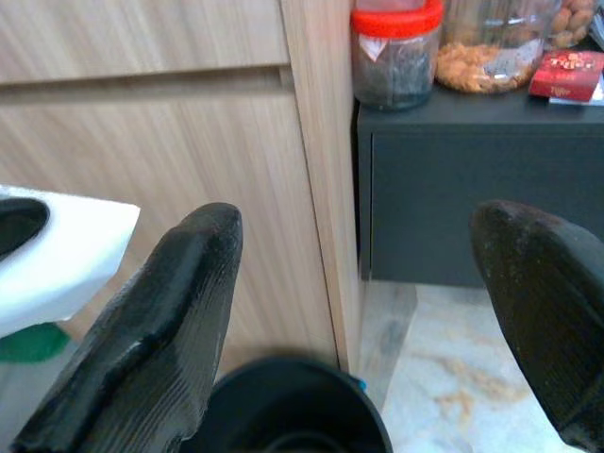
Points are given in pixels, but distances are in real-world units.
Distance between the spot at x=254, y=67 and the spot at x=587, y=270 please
25.2 cm

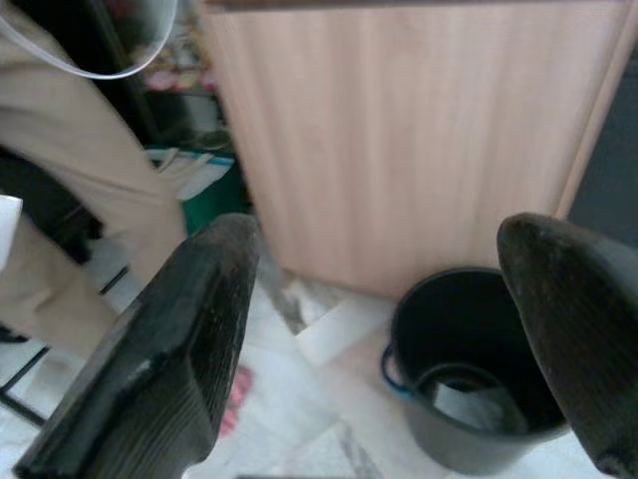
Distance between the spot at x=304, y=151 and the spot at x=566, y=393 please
71.0 cm

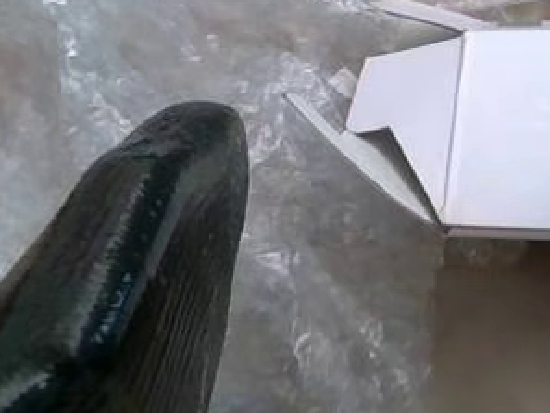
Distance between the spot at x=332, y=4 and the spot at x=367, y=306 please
7.9 cm

